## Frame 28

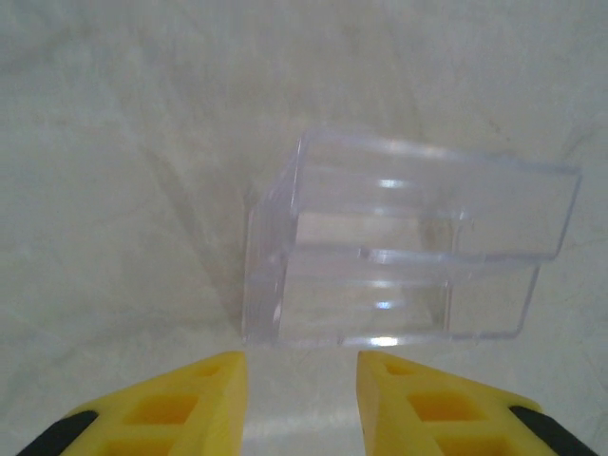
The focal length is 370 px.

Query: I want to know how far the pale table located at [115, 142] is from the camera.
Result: 142 mm.
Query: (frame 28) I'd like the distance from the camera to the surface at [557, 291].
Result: 214 mm.
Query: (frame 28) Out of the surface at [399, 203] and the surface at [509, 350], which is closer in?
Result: The surface at [399, 203].
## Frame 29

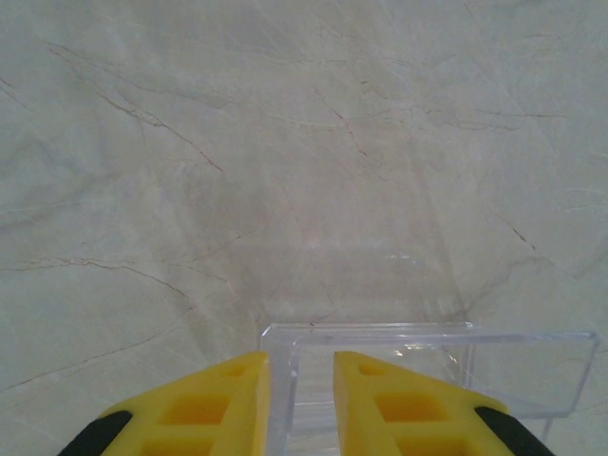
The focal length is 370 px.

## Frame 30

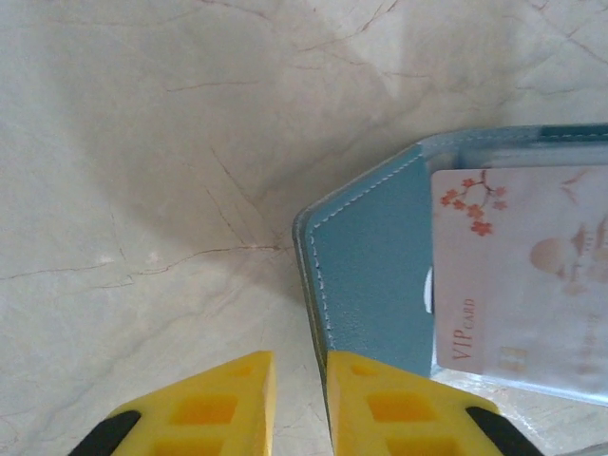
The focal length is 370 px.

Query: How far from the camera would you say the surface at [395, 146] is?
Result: 119 mm.
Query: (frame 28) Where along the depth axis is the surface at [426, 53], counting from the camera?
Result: 177 mm.
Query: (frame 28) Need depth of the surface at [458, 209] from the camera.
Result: 189 mm.
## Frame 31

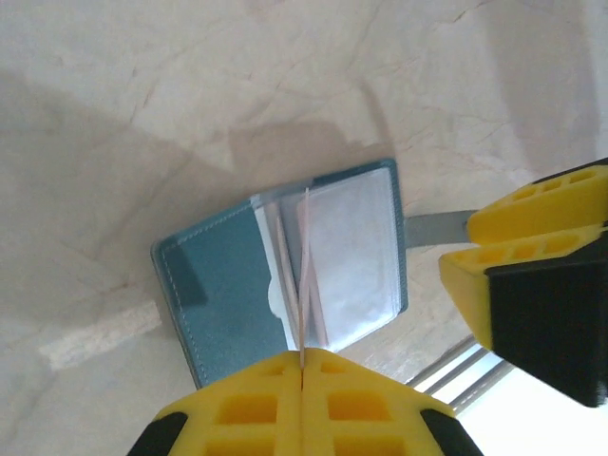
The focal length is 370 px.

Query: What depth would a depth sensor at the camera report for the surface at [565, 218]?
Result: 162 mm.
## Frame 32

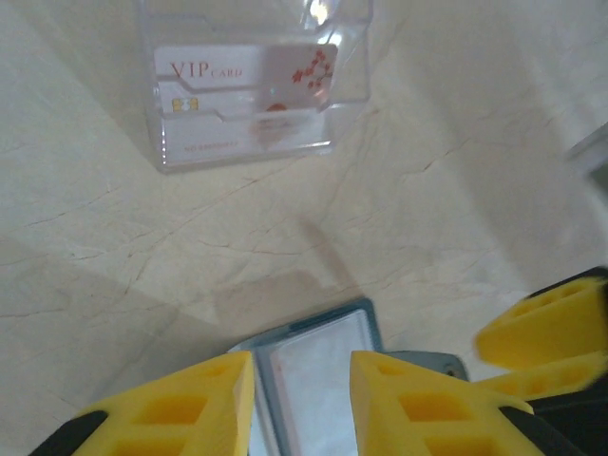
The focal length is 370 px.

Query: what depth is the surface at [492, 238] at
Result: 287 mm.
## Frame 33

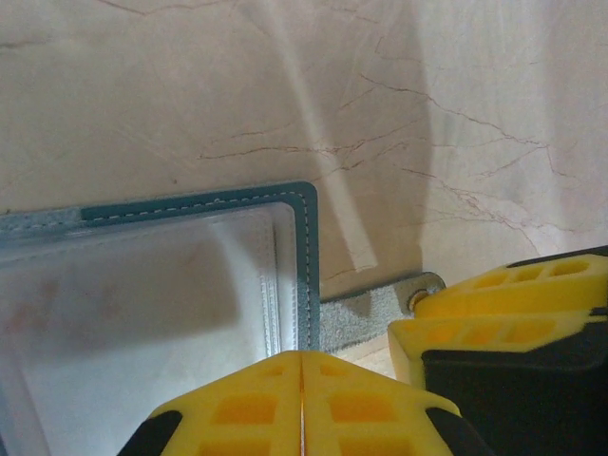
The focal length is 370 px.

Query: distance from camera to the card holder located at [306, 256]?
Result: 106 mm.
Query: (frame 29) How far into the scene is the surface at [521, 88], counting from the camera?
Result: 174 mm.
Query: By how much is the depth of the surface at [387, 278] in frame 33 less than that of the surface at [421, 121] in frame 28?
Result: 45 mm.
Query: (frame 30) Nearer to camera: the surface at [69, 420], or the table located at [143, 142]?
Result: The table located at [143, 142].
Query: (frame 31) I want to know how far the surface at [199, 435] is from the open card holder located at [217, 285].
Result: 117 mm.
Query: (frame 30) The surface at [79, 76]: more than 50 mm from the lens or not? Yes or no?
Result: Yes.
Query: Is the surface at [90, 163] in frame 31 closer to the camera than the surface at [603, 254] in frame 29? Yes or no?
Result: Yes.
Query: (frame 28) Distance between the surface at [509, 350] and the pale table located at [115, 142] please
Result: 224 mm.
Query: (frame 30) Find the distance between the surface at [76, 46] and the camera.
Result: 91 mm.
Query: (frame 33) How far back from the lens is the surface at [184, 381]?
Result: 90 mm.
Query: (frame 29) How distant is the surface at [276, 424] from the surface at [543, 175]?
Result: 175 mm.
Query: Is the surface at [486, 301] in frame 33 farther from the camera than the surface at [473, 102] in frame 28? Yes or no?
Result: No.
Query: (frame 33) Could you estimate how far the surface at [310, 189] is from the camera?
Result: 104 mm.
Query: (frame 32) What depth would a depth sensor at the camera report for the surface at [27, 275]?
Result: 170 mm.
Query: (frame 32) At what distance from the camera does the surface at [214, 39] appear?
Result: 202 mm.
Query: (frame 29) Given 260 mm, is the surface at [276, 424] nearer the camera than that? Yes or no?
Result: Yes.
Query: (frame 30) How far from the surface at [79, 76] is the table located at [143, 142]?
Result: 21 mm.
